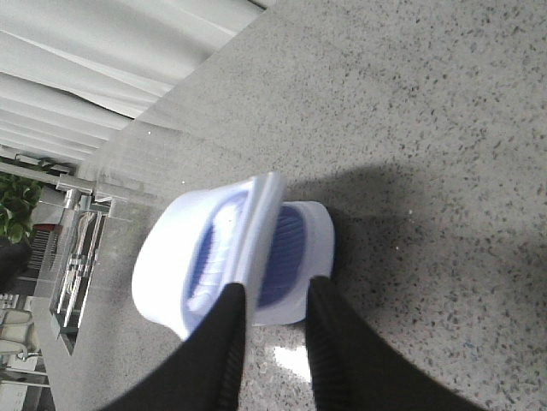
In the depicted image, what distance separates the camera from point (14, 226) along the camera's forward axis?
4.984ft

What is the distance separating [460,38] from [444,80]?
0.078 feet

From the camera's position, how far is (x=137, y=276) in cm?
24.9

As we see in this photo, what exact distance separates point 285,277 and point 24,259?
406 millimetres

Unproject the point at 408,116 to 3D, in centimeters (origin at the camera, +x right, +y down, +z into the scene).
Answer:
(7.6, -4.6, 24.4)

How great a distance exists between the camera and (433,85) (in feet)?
0.767

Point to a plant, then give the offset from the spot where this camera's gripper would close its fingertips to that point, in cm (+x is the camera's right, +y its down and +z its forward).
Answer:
[13,214], offset (-94.7, 3.2, 139.8)

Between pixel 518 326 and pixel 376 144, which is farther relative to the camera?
pixel 376 144

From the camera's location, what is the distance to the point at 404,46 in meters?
0.262

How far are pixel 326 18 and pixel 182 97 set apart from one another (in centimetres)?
36.8

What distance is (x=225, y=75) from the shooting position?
0.521 m

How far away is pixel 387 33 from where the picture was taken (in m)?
0.279

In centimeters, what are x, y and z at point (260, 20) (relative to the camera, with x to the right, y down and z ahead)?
(-1.9, -19.8, 47.2)

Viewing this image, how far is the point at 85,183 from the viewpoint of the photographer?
3.876 ft

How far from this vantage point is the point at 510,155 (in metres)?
0.186

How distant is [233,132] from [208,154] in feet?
0.196

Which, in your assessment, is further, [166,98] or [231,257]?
[166,98]

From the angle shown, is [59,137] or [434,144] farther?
[59,137]
